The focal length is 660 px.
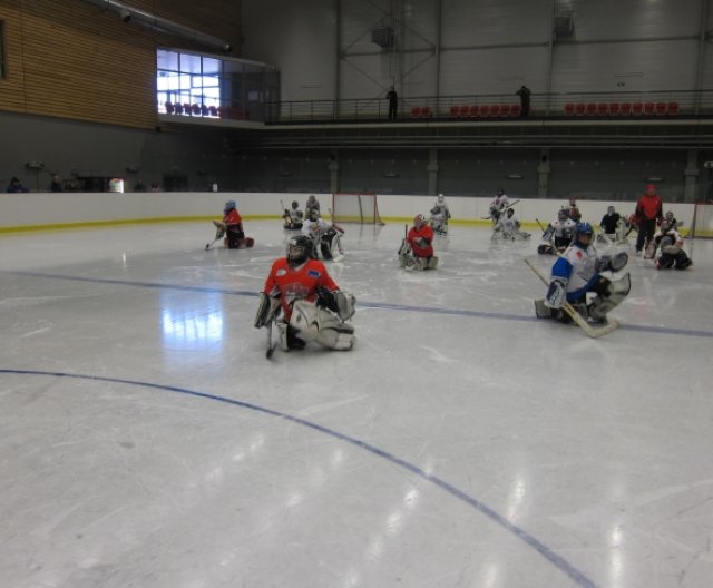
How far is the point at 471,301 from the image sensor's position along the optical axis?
27.5ft

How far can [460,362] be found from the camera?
5.55 metres

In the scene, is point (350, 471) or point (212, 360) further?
point (212, 360)

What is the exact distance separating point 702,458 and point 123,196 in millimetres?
19642

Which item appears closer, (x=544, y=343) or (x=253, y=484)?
(x=253, y=484)

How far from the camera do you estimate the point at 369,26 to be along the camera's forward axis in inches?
1139

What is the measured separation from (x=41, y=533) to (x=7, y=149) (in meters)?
20.6

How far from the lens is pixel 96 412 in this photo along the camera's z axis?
4.23 meters

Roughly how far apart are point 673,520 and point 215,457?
2270mm

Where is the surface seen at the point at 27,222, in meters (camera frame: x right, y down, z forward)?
(-8.74, -1.91, 17.47)

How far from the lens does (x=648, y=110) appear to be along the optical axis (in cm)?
2448

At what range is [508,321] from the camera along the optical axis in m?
7.22

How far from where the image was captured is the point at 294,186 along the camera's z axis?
29859 millimetres

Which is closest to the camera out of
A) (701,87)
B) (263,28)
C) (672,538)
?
(672,538)

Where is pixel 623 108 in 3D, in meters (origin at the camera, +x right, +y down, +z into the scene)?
(10.01, -6.96, 24.67)

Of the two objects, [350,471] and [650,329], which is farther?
[650,329]

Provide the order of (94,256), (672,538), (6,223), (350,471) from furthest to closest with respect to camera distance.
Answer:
(6,223) > (94,256) > (350,471) > (672,538)

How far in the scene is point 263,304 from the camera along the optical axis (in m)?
5.67

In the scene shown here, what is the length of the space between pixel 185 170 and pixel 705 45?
69.0ft

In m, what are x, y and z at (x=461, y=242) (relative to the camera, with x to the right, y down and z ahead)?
(2.63, -1.30, 16.45)

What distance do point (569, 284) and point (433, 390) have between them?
2.91 meters

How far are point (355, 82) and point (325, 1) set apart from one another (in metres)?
3.91

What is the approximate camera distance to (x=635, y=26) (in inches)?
1003
